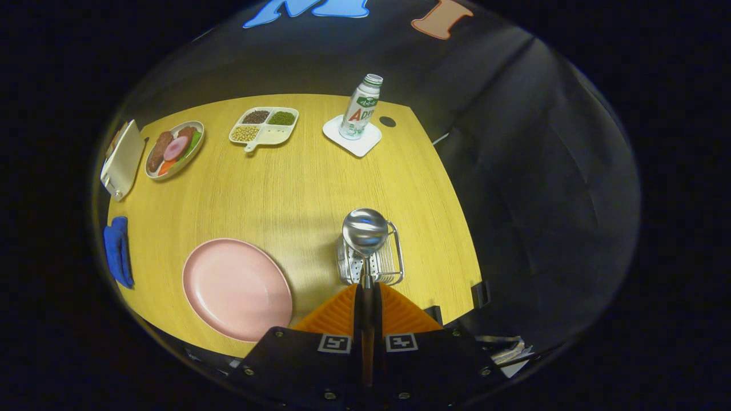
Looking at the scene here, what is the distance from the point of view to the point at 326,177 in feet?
1.23

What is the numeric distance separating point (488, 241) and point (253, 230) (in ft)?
2.53

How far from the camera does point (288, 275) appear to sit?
261mm

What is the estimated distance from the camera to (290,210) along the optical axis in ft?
1.03

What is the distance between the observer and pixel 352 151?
42.3cm

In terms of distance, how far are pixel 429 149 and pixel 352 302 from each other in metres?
0.59

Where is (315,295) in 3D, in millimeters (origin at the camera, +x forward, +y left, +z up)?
(260, 91, -166)

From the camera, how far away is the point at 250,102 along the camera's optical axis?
0.39 m

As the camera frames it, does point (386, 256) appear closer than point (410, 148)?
Yes

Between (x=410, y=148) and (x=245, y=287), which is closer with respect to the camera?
(x=245, y=287)

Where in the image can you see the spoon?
(365, 231)

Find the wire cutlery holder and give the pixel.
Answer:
(372, 264)

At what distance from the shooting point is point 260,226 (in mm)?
280

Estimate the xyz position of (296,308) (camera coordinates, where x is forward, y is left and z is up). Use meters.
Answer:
(0.237, 0.120, -0.187)

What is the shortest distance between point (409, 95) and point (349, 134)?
38.0cm

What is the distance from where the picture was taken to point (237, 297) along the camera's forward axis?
19.7 centimetres

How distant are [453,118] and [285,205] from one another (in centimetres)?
79.3

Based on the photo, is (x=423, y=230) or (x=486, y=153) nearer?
(x=423, y=230)

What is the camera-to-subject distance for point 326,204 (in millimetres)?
348
